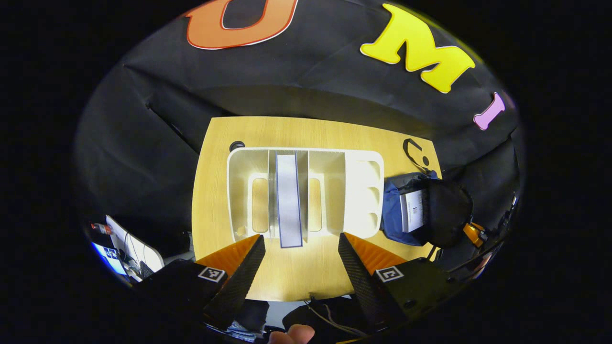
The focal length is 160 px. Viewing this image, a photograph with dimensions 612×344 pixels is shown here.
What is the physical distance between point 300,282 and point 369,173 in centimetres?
43.0

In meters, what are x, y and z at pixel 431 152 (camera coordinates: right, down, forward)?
(0.710, -0.126, 0.616)

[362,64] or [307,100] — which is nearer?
[362,64]

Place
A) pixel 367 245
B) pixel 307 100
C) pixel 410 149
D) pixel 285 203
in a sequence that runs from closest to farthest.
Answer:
pixel 367 245 < pixel 285 203 < pixel 307 100 < pixel 410 149

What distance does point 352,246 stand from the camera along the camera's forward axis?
112 millimetres

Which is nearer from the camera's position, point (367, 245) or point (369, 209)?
point (367, 245)

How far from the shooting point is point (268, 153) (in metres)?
0.297

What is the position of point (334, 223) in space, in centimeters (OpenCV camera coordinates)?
(8.2, 15.0, 37.0)

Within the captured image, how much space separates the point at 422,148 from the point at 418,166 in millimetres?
143

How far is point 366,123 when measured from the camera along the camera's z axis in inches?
21.39

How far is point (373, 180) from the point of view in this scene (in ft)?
1.086

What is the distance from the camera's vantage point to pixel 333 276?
0.390m

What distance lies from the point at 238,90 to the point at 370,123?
49.9 centimetres

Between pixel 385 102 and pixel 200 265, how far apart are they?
569mm

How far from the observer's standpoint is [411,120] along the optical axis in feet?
1.501

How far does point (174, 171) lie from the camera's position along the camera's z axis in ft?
2.039

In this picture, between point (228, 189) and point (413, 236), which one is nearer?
point (228, 189)

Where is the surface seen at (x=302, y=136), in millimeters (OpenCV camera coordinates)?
(-4, -141, 517)

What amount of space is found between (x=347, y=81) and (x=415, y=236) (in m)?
0.667

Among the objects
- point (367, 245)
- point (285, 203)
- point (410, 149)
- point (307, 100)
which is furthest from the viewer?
point (410, 149)

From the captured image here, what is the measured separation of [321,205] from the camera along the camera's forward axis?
0.447m

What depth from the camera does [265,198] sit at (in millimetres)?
432

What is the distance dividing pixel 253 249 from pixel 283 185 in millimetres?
129
